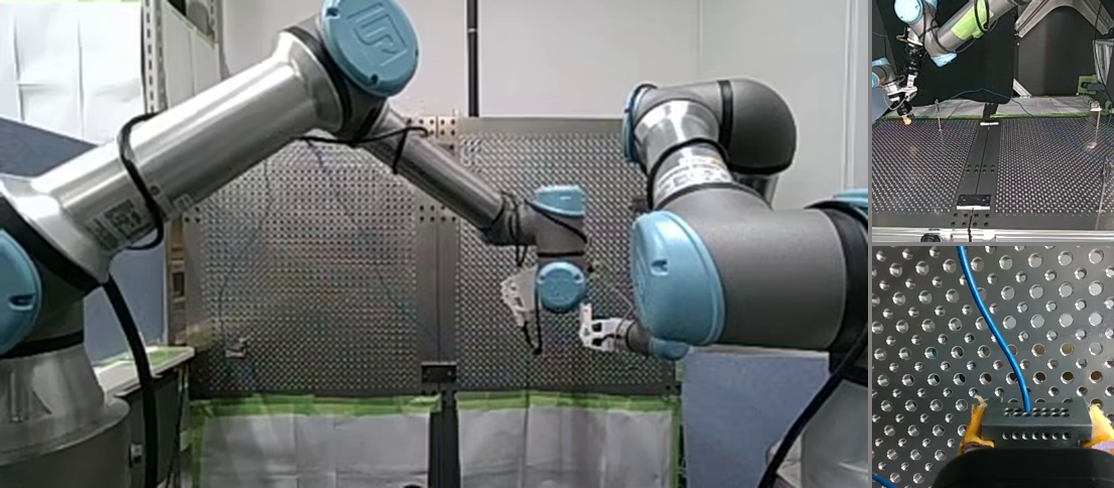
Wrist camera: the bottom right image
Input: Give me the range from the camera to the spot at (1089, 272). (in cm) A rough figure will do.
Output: 20 cm.
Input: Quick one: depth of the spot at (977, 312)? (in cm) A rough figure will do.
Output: 22 cm.
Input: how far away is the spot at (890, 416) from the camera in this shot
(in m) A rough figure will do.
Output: 0.25 m.
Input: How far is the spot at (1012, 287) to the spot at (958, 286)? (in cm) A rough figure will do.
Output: 4 cm.
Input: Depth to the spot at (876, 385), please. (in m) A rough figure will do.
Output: 0.25 m.
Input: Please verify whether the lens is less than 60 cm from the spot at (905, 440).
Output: Yes.
